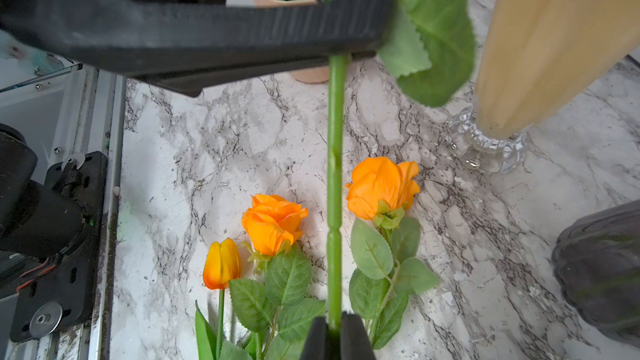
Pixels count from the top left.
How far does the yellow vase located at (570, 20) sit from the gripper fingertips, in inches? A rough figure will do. roughly 8 inches
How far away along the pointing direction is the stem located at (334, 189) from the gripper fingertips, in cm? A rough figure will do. roughly 1 centimetre
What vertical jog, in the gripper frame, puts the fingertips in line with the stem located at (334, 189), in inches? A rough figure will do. 2 inches up
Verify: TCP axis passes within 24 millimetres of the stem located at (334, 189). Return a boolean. false
